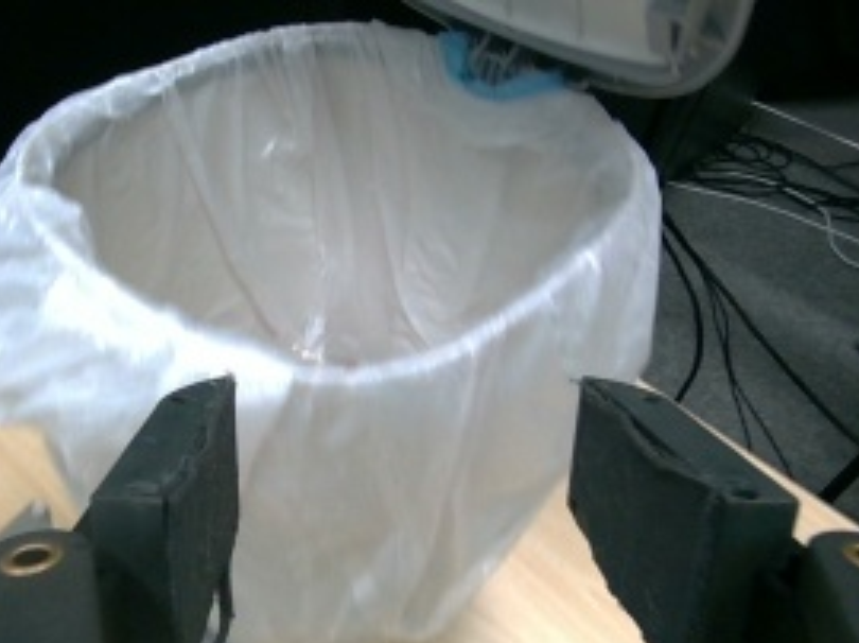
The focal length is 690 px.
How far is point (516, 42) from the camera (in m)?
0.279
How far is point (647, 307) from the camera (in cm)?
24.3
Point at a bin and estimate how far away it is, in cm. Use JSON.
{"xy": [342, 240], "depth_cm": 37.6}
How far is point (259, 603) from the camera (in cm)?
24.9
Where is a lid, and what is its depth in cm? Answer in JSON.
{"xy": [596, 33], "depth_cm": 24.9}
